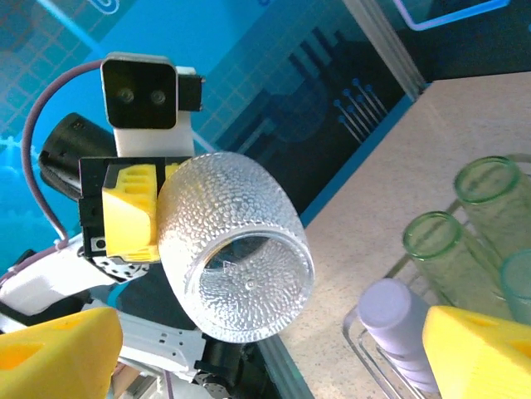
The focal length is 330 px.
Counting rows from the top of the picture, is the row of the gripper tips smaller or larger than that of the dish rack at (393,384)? smaller
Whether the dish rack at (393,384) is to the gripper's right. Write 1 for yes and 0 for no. 1
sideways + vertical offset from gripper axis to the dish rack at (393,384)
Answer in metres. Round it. right: 0.17 m and down: 0.34 m
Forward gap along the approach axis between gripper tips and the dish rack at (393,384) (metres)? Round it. 0.21 m
